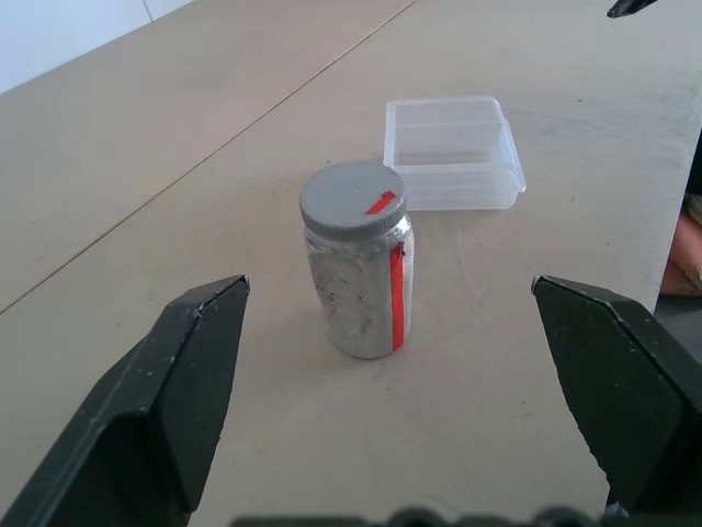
Please compute the straight-line distance between the point at (620, 300) and the point at (663, 260).
A. 26 centimeters
B. 45 centimeters
C. 15 centimeters
A
Estimate the camera's range to the point at (335, 415).
A. 23 centimeters
B. 36 centimeters
A
Work out which of the point at (653, 376) and the point at (408, 372) is closer to the camera.
A. the point at (653, 376)
B. the point at (408, 372)
A
